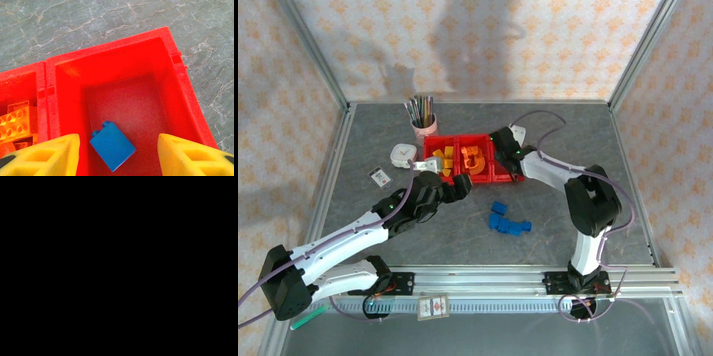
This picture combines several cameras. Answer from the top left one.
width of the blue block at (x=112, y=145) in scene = 39 millimeters
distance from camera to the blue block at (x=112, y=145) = 145 millimeters
